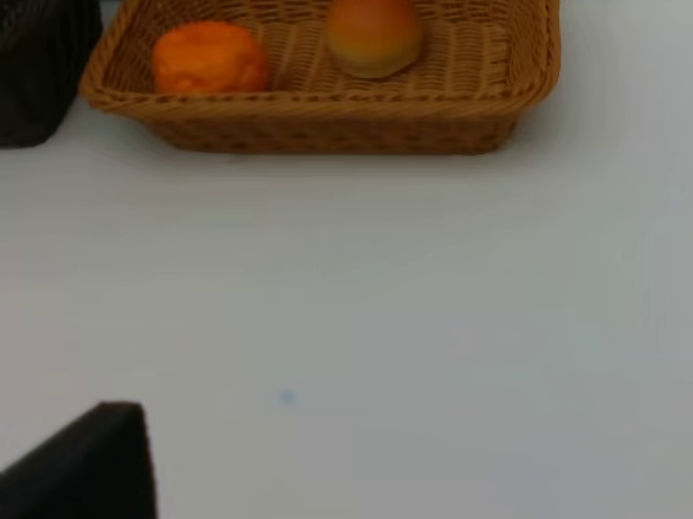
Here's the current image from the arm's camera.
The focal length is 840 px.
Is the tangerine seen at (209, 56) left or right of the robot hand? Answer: left
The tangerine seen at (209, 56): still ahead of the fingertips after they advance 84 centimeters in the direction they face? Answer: no
